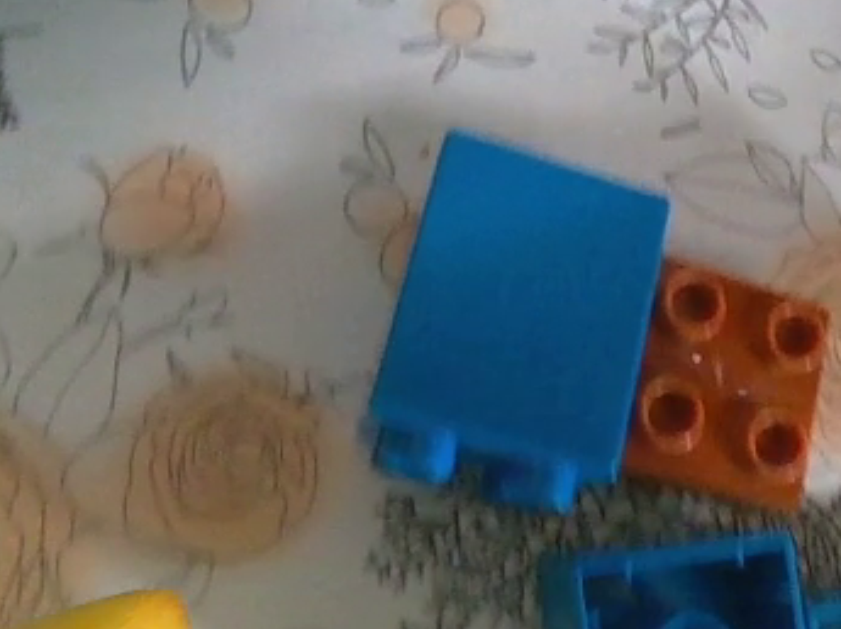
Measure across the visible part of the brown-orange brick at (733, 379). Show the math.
Physical span ≈ 3.1 cm
Endpoints: (710, 496), (753, 283)
Apparent span = √((753 − 710)² + (496 − 283)²) = 217 px
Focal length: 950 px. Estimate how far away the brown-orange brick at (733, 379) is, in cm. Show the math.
Distance = focal length × physical span / apparent span = 950 × 3.1 / 217 = 13.6 cm
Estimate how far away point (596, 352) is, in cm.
12.1
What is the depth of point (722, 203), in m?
0.166
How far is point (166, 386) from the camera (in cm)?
13.7
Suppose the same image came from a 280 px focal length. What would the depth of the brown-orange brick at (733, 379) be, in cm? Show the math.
Distance = focal length × physical span / apparent span = 280 × 3.1 / 217 = 4.0 cm
